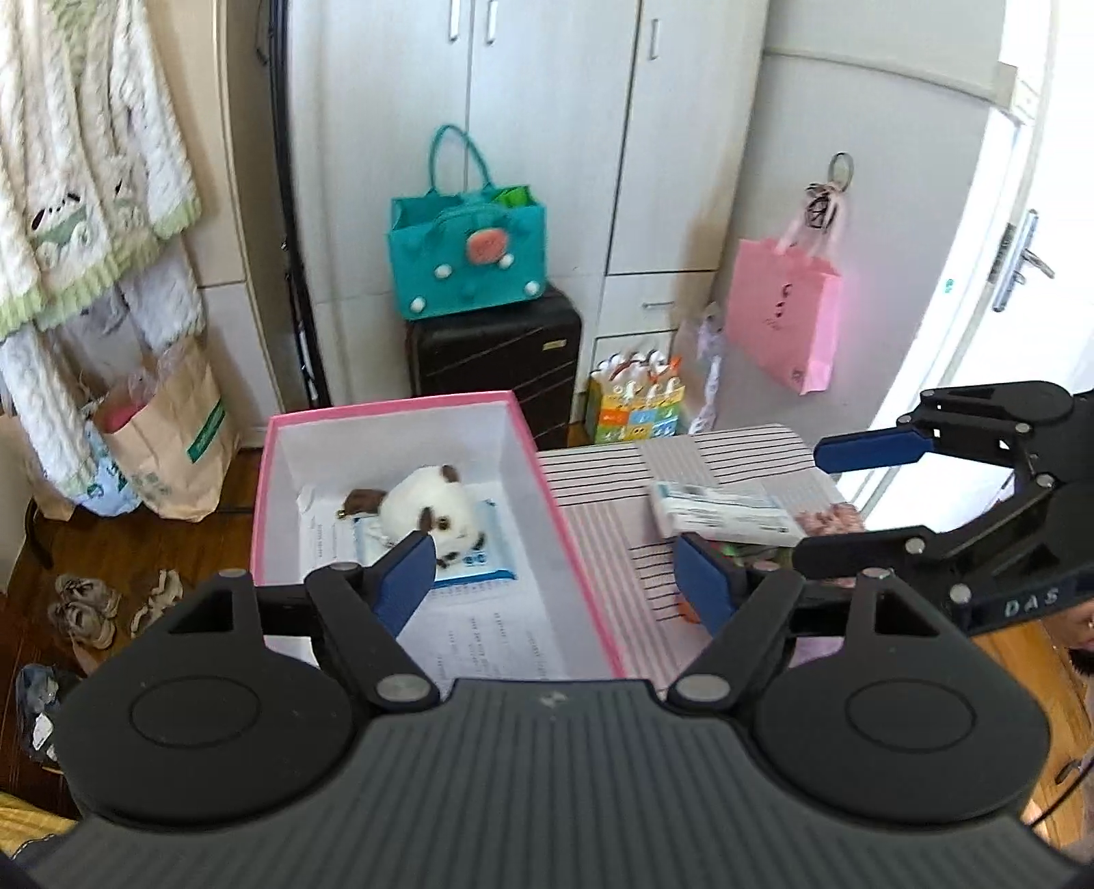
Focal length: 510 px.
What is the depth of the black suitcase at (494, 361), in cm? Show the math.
Actual span ~ 34.9 cm
Opposite edges: (407, 351), (576, 371)
Apparent span = sqrt((576 - 407)**2 + (371 - 351)**2) = 170 px
Distance from the camera = focal length * actual span / apparent span = 510 * 34.9 / 170 = 104.7 cm
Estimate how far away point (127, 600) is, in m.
0.824
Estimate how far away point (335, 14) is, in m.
0.620
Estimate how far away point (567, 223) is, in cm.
106.6
